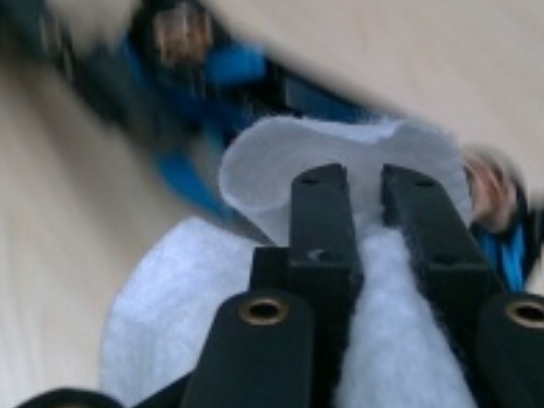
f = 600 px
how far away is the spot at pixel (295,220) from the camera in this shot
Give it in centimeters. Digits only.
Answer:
8.6
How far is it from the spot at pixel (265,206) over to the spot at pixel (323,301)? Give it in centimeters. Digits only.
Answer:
4.4
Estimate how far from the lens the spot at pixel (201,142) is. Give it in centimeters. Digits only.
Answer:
17.5
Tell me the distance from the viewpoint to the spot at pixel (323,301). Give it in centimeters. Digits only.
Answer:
7.5
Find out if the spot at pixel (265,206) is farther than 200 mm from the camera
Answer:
No.
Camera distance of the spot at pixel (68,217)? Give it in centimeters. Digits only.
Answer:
21.9
